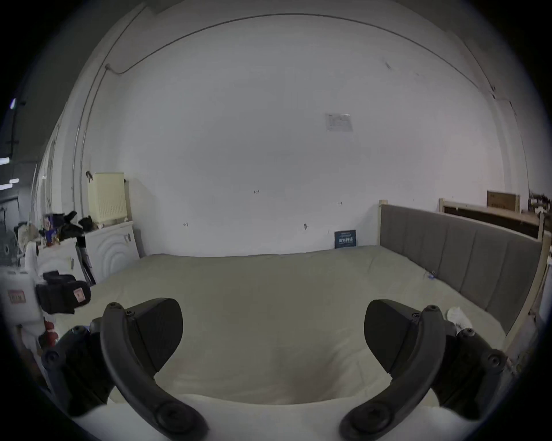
The surface at <242, 280> sits 81.5 centimeters from the camera.
The z-distance from the camera to the surface at <352, 148> is 108.0 centimeters.
The range from the camera to the surface at <400, 277> is 58.4 centimeters.
The range from the camera to the surface at <325, 183> is 113.8 centimeters.
The distance separating the surface at <400, 277> and the surface at <230, 109> is roughly 157.1 centimeters.
Straight-line distance, the surface at <352, 148> to the surface at <163, 240>: 180.7 centimeters.
Measured point to point, the surface at <243, 238> and the surface at <325, 183> are 74.3 centimeters apart.
The depth of the surface at <243, 238> is 123.5 centimeters.
